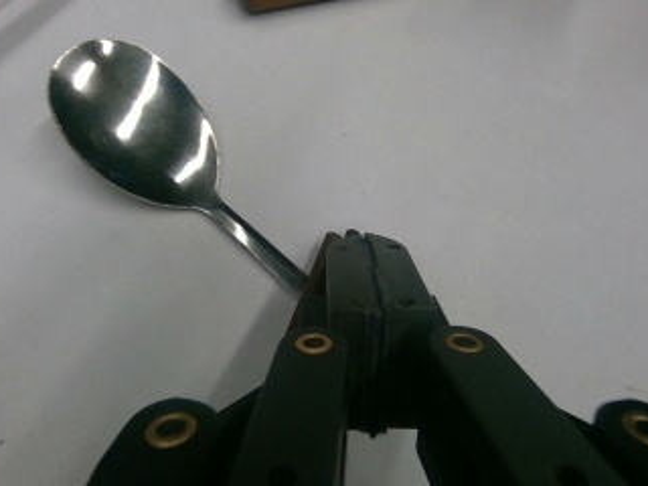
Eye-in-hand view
farther of the counter at x=549, y=152 and the spoon at x=142, y=132: The counter.
farther of the point at x=292, y=23 and the point at x=316, y=183: The point at x=292, y=23.
the point at x=576, y=325 distance from lens: 12.2 centimetres.
the spoon at x=142, y=132–the counter at x=549, y=152 distance: 12.8 centimetres.
the point at x=86, y=408 / the point at x=316, y=183 distance: 8.2 centimetres.
depth at the point at x=191, y=296: 11.2 centimetres.
the point at x=90, y=270 ↔ the point at x=268, y=316 distance: 4.7 centimetres.
distance the point at x=191, y=296 to the point at x=292, y=23: 10.8 centimetres.
